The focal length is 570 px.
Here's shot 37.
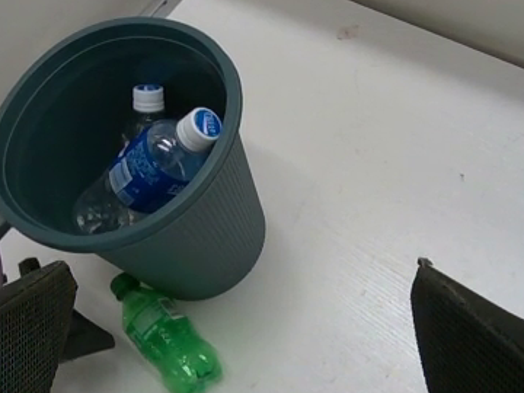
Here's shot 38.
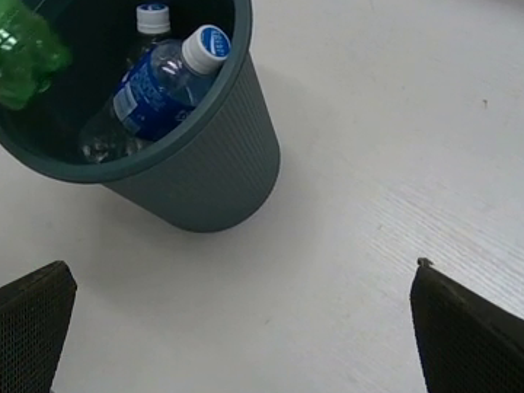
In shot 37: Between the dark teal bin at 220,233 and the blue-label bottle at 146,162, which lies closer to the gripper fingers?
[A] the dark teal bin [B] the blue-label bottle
B
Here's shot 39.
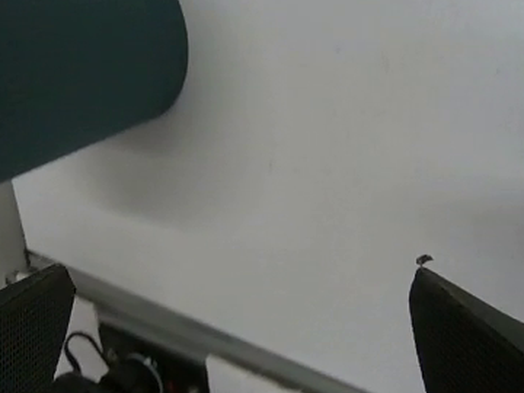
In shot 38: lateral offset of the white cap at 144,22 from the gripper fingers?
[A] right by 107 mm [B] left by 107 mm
B
